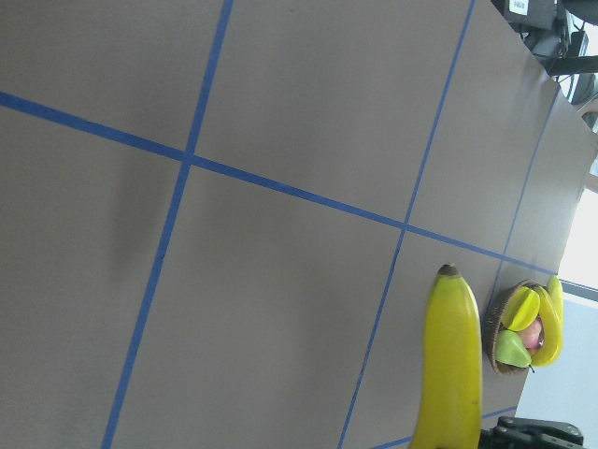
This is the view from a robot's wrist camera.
The real-world width of the green pear seen at x=511, y=353 is close to 6.8 cm.
